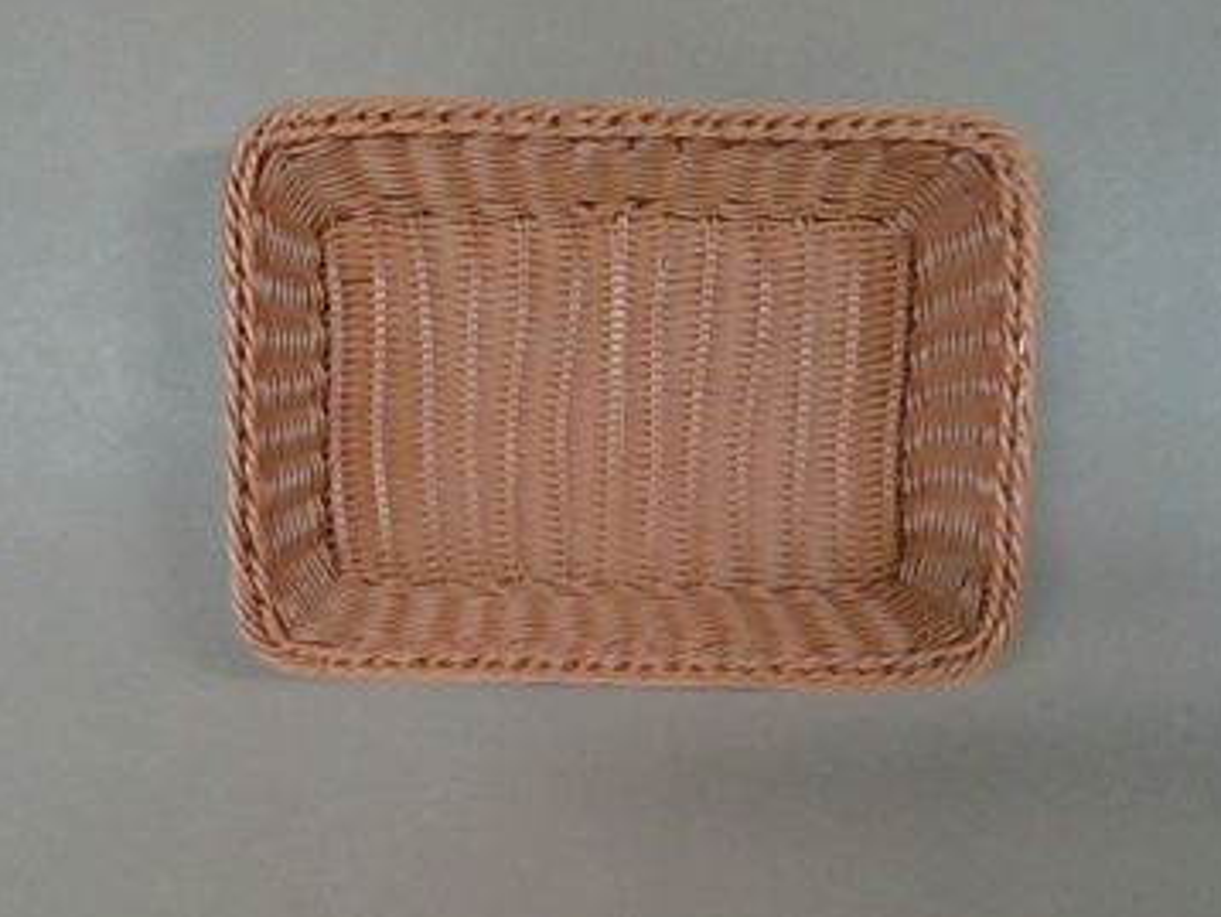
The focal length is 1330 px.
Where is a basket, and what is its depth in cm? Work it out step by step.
Pixel: (619, 390)
Opposite edges: (230, 386), (1028, 400)
Apparent span = √((1028 - 230)² + (400 - 386)²) = 798 px
Actual span ≈ 34.2 cm
Depth = focal length · actual span / apparent span = 1330 · 34.2 / 798 = 57.0 cm
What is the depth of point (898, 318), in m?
0.620
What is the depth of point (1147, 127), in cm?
61.4
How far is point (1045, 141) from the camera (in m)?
0.615
